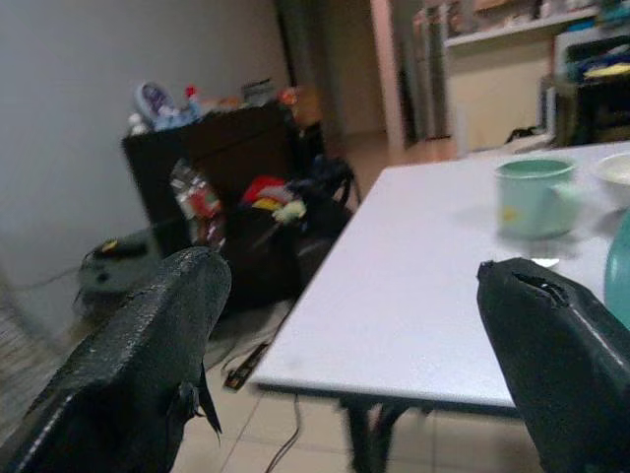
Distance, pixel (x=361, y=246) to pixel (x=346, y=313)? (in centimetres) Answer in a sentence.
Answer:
Between pixel (x=361, y=246) and pixel (x=346, y=313), the distance is 16.0 centimetres.
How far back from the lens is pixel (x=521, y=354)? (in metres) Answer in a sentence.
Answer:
Seen from the camera, pixel (x=521, y=354) lies at a depth of 0.081 metres.
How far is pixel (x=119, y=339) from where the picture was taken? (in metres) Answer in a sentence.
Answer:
Looking through the camera, pixel (x=119, y=339) is about 0.062 metres away.
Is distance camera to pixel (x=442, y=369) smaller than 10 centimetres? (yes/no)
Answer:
No
